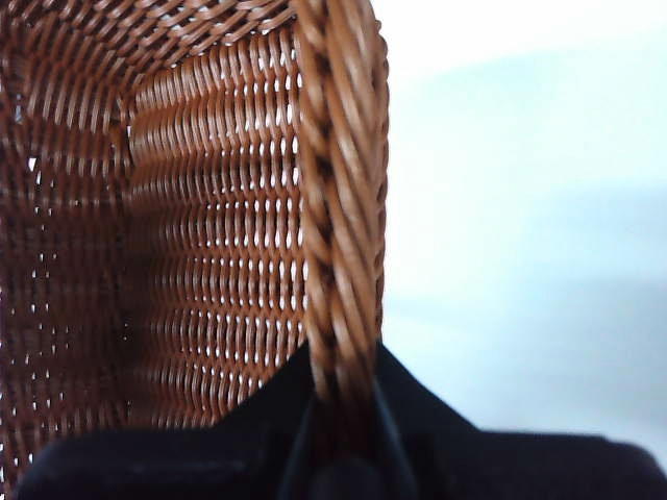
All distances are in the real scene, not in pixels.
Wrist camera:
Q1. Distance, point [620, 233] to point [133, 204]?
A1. Approximately 26 cm

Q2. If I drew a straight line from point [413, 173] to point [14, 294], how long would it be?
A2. Approximately 25 cm

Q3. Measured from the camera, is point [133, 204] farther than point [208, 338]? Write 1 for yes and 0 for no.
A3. 1

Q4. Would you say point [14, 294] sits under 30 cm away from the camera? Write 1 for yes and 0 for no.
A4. 1

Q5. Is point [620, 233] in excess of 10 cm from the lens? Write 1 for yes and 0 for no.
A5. 1

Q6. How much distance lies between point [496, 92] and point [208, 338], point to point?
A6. Approximately 25 cm

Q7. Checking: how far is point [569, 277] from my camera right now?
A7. Approximately 26 cm

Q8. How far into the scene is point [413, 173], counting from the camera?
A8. Approximately 34 cm

